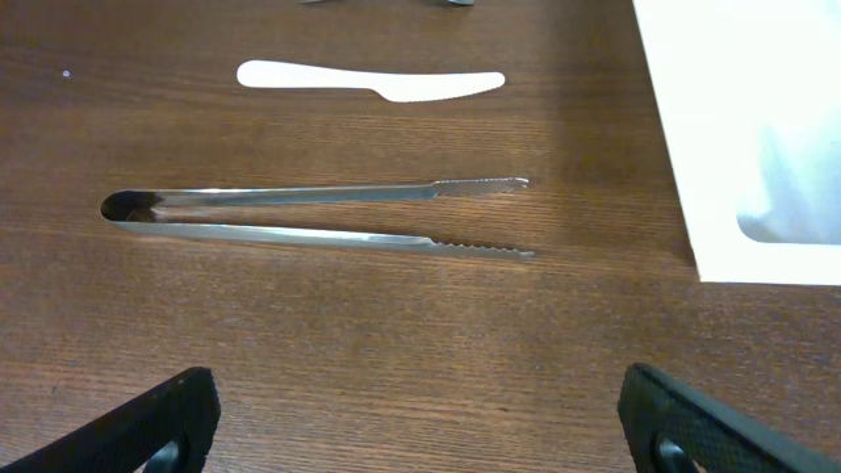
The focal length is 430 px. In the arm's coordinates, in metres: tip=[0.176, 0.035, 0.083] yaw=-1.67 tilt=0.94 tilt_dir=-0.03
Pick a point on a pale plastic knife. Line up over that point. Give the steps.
Pale plastic knife: pixel (264, 74)
Spot straight below the gripper: (441, 421)
Error right in the picture: about -0.117 m
Error up in the picture: about 0.214 m
Picture right, in the arm's axes = (cos(yaw), sin(yaw)) = (cos(-1.67), sin(-1.67)) = (-0.099, -0.995)
Picture up, in the arm's axes = (-sin(yaw), cos(yaw)) = (0.995, -0.099)
Move = error right * picture right + error up * picture up = -0.117 * (-0.099, -0.995) + 0.214 * (0.995, -0.099) = (0.225, 0.095) m
Goal = tip + move = (0.176, 0.035) + (0.225, 0.095) = (0.401, 0.130) m
Length of the move = sqrt(0.225^2 + 0.095^2) = 0.244 m
Lined up already (within 0.02 m)? 0.244 >= 0.02, so no
